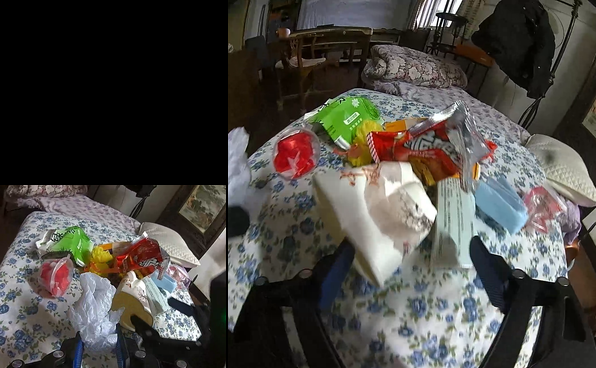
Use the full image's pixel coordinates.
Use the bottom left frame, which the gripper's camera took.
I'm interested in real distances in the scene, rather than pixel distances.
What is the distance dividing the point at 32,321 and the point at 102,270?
0.138 m

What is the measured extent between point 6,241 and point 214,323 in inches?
51.77

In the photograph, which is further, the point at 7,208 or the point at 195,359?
the point at 7,208

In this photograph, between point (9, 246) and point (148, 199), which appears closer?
point (9, 246)

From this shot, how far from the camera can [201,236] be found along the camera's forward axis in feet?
3.725

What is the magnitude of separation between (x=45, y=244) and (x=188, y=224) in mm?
1385

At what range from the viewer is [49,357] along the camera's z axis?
6.4cm

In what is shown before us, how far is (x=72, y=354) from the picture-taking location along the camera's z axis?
7.2 cm

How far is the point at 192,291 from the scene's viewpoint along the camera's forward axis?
1.612 m

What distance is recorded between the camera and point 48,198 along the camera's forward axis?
90.6cm

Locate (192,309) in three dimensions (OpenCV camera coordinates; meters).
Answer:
(0.126, 0.047, 0.184)

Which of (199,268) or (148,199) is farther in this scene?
(199,268)

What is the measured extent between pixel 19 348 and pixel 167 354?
0.162 metres

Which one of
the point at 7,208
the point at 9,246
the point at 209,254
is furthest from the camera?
the point at 209,254

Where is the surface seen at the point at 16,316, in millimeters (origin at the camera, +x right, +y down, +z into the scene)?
(-120, 47, 135)

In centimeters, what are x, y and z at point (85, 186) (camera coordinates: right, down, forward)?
(-28.4, -106.4, 131.4)

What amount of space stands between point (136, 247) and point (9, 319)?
0.789 feet

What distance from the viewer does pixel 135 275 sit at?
0.789 ft

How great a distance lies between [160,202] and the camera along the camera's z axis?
126.5 centimetres

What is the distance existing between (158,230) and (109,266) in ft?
3.012

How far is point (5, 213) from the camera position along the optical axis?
1110 mm

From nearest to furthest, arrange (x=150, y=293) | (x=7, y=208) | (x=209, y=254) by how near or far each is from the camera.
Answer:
1. (x=150, y=293)
2. (x=7, y=208)
3. (x=209, y=254)

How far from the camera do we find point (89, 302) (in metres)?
0.113
